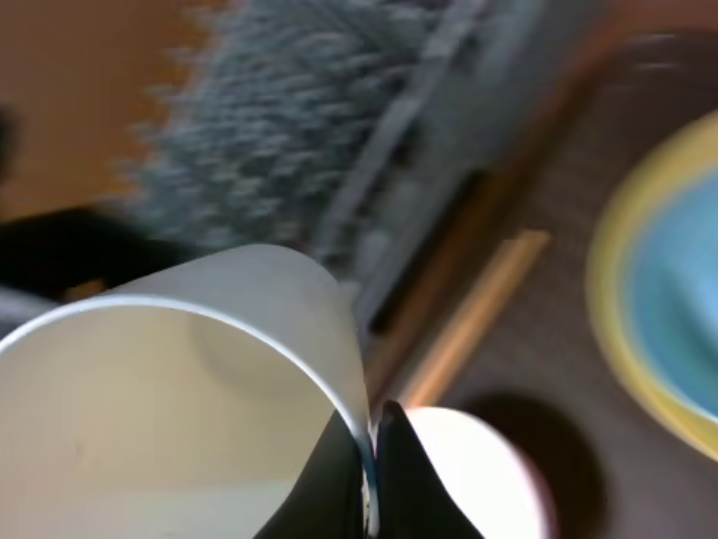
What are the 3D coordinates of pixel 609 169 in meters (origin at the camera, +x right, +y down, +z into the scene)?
(0.153, -0.061, 0.294)

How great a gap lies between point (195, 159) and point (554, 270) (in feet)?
1.66

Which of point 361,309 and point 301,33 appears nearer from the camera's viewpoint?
point 361,309

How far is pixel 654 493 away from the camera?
0.795 ft

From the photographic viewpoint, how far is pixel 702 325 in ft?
0.79

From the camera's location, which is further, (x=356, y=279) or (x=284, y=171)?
(x=284, y=171)

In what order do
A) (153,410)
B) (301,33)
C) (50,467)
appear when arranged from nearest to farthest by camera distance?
(50,467)
(153,410)
(301,33)

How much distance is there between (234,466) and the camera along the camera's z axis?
135 mm

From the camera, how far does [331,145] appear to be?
0.47 meters

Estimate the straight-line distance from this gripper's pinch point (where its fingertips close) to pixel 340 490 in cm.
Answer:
3.2

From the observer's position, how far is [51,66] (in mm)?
588

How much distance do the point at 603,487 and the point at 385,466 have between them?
0.798ft

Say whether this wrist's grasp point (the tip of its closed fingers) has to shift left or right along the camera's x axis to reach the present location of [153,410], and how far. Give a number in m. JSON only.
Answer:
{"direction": "left", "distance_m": 0.056}

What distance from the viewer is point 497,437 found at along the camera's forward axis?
0.26m

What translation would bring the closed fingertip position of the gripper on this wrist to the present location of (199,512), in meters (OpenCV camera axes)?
(-0.041, 0.028, 0.029)

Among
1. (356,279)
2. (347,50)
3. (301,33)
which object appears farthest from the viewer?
(301,33)

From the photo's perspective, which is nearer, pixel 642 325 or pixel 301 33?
pixel 642 325

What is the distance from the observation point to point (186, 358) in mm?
141

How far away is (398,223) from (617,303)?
14.3cm

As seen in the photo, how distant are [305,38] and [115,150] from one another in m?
0.30

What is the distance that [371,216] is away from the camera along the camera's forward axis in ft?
1.05

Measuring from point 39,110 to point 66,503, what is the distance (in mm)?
644

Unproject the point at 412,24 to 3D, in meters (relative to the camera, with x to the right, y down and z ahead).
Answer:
(0.048, -0.221, 0.435)

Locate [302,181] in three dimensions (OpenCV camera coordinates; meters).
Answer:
(-0.056, -0.087, 0.485)

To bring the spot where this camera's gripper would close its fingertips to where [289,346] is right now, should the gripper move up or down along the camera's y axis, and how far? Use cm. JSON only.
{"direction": "up", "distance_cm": 2.1}

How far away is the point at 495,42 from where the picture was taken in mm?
298

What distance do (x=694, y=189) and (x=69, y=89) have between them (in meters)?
0.67
